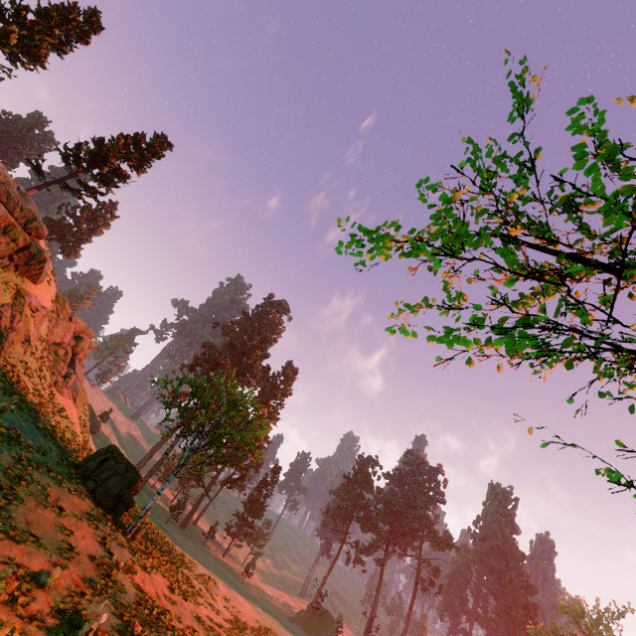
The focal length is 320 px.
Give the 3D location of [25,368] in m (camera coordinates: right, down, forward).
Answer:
(-19.74, 3.39, 21.45)

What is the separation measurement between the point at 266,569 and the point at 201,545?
104 ft

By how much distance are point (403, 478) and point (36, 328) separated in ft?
224

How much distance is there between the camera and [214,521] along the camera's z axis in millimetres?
73438

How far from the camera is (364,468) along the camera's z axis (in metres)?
67.7

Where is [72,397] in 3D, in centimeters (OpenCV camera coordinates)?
(-2129, 693, 2753)

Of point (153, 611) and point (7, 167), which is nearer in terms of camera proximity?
point (153, 611)

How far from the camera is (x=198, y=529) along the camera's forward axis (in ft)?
188

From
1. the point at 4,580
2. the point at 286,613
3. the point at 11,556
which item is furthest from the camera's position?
the point at 286,613

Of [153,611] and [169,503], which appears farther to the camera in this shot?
[169,503]

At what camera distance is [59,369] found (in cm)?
2630

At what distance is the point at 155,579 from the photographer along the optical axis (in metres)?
15.2

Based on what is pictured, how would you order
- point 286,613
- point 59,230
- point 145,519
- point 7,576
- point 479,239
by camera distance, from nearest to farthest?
point 479,239
point 7,576
point 145,519
point 286,613
point 59,230

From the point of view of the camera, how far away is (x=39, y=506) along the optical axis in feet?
40.6

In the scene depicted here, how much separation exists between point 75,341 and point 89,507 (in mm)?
20387

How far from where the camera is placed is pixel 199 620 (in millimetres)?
14820

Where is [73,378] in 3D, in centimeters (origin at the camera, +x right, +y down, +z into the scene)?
(-2095, 514, 2720)

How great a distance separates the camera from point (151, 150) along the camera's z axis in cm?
3325

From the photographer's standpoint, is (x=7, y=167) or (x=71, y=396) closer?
(x=71, y=396)

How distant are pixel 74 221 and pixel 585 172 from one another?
225 ft

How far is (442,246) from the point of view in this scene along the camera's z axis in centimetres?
508

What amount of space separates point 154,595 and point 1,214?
22.5m

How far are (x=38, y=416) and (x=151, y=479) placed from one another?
5973 centimetres
